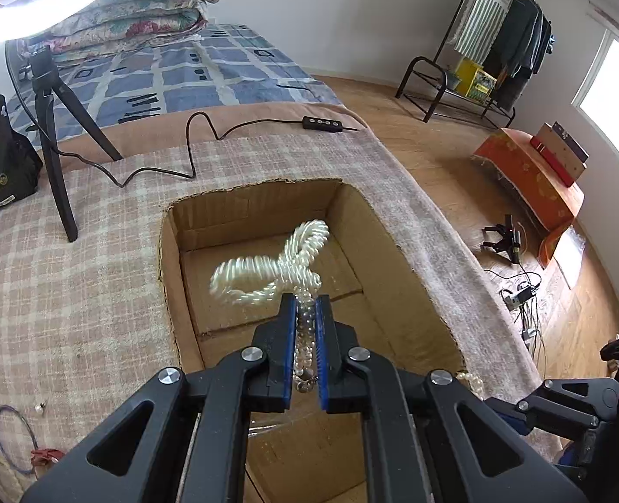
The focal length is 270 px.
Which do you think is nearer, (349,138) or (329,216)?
(329,216)

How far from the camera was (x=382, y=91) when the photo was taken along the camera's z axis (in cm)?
155.6

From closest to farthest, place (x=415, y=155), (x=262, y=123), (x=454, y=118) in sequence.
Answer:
(x=262, y=123), (x=415, y=155), (x=454, y=118)

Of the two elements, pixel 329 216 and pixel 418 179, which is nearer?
pixel 329 216

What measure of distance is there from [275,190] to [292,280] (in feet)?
0.391

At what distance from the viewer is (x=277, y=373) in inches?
2.93

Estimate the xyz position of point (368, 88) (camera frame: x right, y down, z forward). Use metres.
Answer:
(0.401, -1.077, 1.513)

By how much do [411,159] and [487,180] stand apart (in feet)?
1.949

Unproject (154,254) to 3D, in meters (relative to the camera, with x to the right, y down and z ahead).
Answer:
(-0.144, 0.004, 0.219)

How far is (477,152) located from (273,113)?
1400 mm

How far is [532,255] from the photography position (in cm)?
99.2

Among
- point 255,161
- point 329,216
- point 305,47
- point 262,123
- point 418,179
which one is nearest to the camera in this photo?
point 329,216

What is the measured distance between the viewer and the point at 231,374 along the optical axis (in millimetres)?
70

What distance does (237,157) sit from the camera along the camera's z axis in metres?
0.317

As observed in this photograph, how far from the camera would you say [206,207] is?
0.199m

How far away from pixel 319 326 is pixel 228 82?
1.889ft

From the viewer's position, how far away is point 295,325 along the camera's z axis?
3.88 inches

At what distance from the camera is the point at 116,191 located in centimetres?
24.1

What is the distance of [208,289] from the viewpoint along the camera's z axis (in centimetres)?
20.9

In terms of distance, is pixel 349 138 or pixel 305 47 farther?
pixel 305 47

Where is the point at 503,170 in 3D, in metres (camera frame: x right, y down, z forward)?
(1.090, -0.432, 1.152)

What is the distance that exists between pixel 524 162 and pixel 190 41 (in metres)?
1.635

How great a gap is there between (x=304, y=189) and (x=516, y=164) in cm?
146.0
